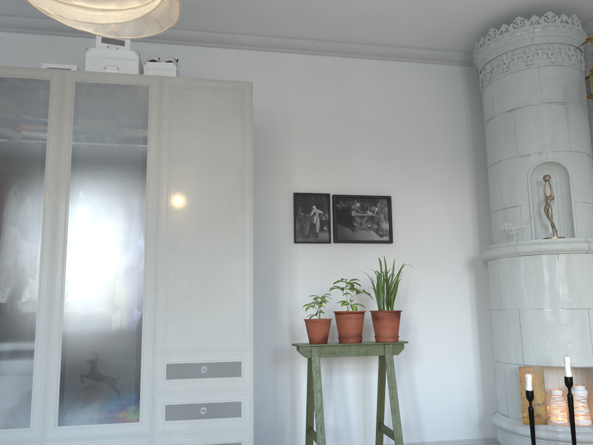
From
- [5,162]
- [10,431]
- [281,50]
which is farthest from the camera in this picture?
[5,162]

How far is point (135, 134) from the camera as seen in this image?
538 cm

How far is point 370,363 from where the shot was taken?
3399 millimetres

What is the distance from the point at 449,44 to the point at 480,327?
201 cm

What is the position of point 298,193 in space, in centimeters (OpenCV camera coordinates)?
(1, -26, 346)

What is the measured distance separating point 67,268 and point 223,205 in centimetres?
318

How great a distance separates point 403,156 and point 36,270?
3.77 metres

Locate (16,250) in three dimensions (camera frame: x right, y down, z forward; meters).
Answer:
(-2.71, 0.17, 4.96)

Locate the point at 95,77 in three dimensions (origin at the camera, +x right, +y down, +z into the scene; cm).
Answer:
(-102, -78, 261)

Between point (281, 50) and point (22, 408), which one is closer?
point (281, 50)

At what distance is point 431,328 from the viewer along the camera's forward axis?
351 cm

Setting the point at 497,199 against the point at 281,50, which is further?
the point at 281,50

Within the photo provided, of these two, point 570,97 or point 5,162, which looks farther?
point 5,162

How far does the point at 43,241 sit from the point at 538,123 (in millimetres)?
2841

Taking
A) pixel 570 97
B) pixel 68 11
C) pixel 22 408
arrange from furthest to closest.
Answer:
pixel 22 408 → pixel 570 97 → pixel 68 11

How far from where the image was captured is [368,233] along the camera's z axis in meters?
3.51

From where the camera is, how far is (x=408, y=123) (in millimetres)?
3702

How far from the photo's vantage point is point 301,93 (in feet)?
11.8

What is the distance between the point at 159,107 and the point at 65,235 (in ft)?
2.60

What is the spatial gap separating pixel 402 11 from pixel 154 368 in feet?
8.45

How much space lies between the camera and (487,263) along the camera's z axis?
10.9ft

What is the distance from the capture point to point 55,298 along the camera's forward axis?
2.42 m

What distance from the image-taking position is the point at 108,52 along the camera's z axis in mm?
2773
